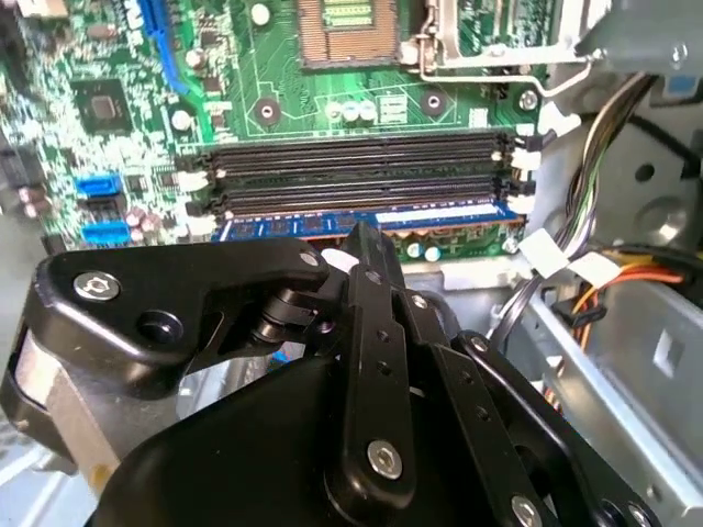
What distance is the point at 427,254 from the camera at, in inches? around 8.7in
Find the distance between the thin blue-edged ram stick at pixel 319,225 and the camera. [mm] around 191mm
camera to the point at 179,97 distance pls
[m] around 0.191m
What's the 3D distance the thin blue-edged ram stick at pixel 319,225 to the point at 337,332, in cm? around 9.2cm
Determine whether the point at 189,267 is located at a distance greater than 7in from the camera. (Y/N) N
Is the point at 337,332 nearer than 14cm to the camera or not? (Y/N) Y
